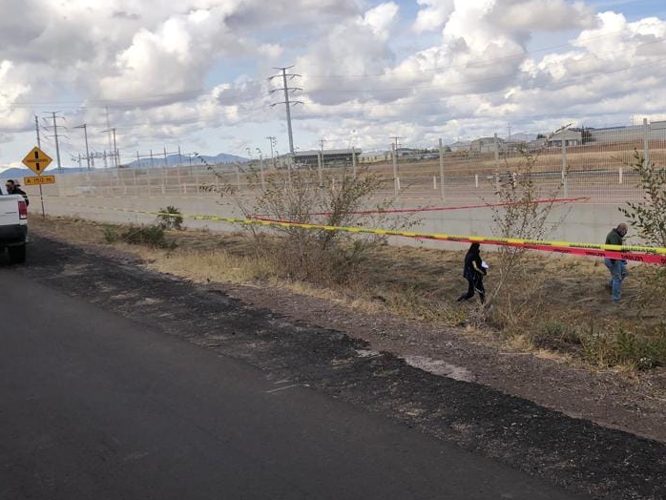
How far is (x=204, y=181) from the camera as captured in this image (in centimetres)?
3431

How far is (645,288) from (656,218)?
762mm

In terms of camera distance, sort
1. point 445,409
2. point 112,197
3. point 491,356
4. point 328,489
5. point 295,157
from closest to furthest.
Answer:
point 328,489, point 445,409, point 491,356, point 295,157, point 112,197

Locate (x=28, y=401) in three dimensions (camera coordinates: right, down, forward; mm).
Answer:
(-2557, 1272, 6771)

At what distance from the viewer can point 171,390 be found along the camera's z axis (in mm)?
6838

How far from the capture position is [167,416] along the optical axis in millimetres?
6128

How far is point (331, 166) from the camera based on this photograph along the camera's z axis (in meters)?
17.1

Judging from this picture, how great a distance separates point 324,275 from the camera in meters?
13.0

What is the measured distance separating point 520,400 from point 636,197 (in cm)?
1314

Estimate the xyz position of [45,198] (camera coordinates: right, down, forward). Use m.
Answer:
(-17.56, -3.14, 49.08)

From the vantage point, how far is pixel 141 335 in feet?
30.2

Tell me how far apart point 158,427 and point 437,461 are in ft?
7.16

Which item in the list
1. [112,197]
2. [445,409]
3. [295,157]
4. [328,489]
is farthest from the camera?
[112,197]

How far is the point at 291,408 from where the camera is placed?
6.13 m

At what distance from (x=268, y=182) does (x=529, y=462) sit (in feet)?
34.1

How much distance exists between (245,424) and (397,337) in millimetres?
2845

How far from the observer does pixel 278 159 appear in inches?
616

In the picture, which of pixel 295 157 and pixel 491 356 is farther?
pixel 295 157

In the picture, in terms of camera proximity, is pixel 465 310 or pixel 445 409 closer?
pixel 445 409

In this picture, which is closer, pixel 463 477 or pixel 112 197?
pixel 463 477

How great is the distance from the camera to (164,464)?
5.14 metres

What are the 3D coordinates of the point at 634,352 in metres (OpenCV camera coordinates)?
(2.72, 0.93, 6.86)

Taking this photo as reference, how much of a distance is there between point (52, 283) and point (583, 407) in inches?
416
